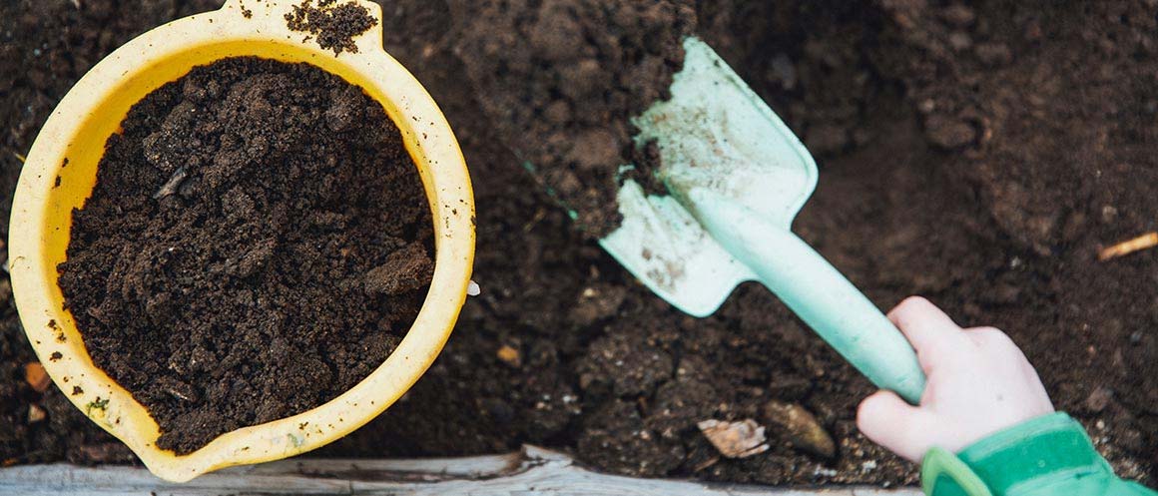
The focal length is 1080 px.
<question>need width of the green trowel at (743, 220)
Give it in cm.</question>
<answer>8 centimetres.</answer>
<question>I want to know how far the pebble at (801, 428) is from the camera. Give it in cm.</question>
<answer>43 centimetres.</answer>
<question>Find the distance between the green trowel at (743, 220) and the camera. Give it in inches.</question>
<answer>16 inches.</answer>
